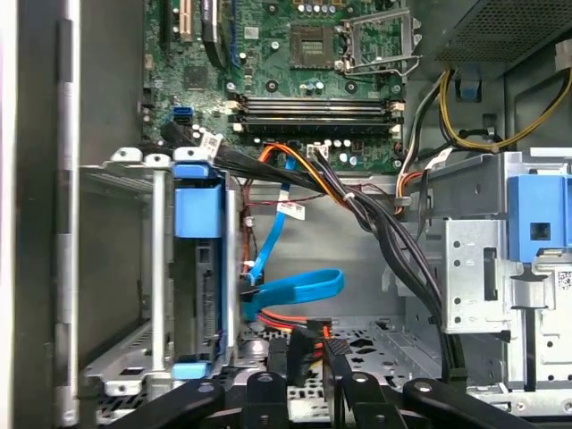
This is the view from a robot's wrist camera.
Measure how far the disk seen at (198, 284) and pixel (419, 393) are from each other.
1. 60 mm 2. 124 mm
2

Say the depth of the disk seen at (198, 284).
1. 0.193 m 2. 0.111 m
1

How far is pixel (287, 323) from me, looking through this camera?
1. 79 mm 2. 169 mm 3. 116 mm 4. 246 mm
4

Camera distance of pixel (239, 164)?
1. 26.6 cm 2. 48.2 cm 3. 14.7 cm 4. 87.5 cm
1

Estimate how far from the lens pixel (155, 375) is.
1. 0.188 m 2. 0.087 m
1

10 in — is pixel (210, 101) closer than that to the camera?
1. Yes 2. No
2

